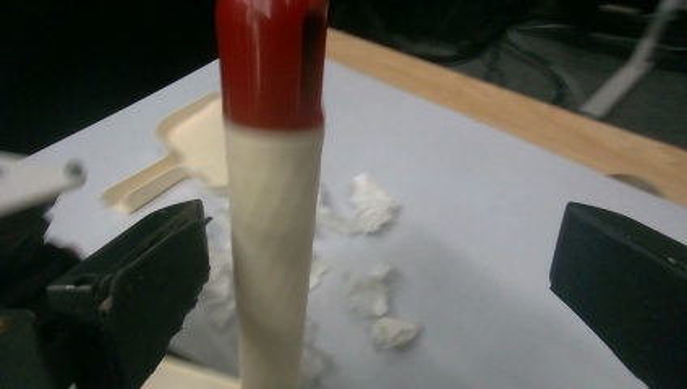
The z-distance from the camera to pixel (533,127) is 15.5 inches.
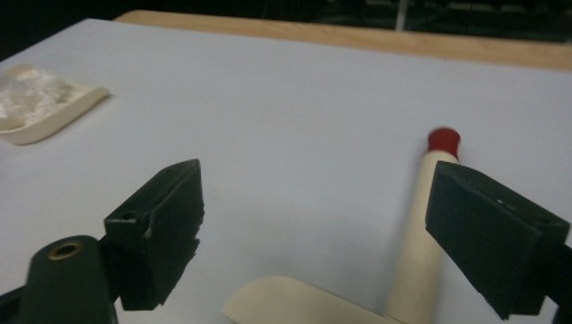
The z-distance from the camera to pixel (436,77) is 11.4 inches.
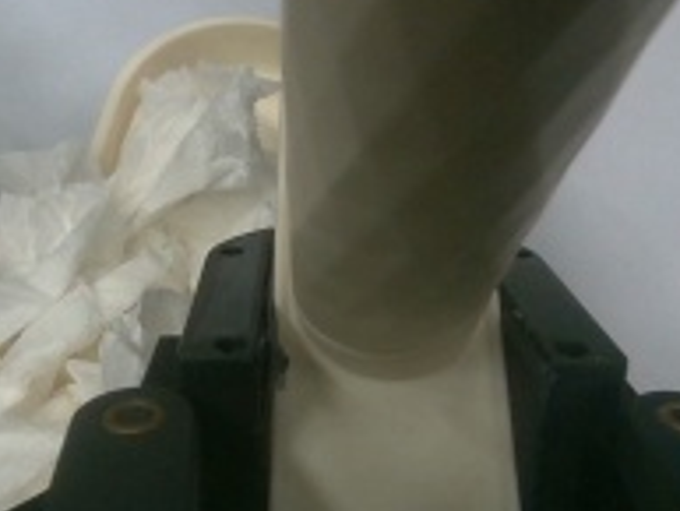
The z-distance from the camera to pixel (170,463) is 2.6 inches.
